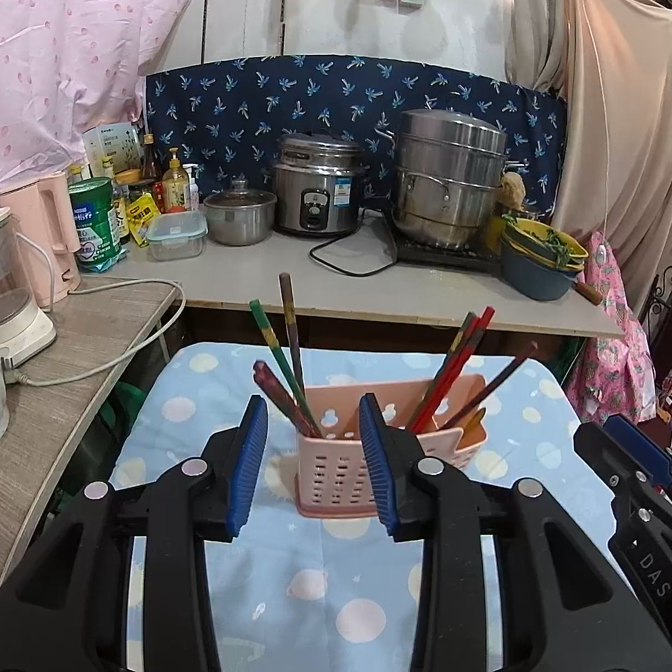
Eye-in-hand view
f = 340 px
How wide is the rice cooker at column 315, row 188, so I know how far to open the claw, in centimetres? 22.8 centimetres
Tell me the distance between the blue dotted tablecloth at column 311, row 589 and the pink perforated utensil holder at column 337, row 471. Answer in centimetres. 13.5 centimetres
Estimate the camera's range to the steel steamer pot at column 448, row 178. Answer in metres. 0.664 metres
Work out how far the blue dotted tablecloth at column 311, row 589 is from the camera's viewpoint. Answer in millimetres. 246 millimetres
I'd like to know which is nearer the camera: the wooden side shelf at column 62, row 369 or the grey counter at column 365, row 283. the wooden side shelf
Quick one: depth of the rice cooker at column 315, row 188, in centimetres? 78.7 centimetres
